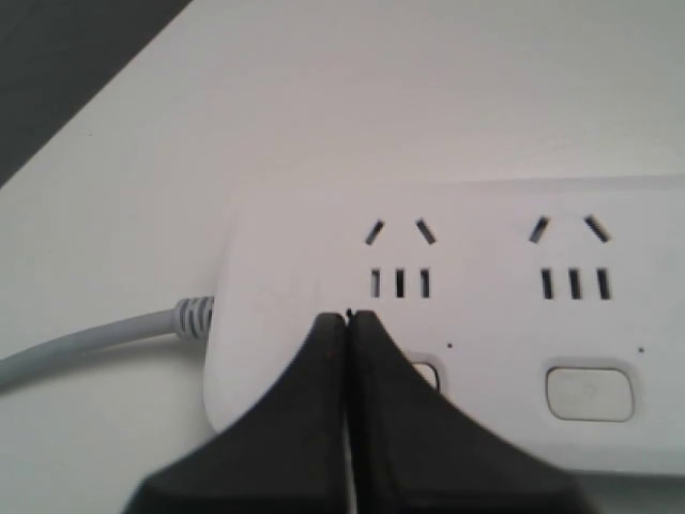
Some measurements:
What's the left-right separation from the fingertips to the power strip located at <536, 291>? Right: 44 mm.
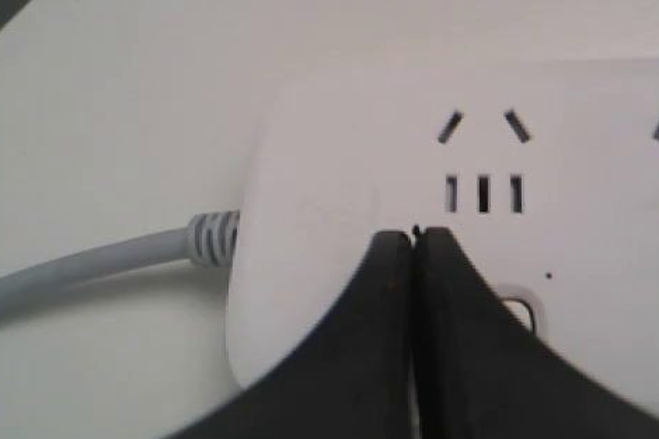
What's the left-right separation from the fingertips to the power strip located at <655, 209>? Right: 44 mm.
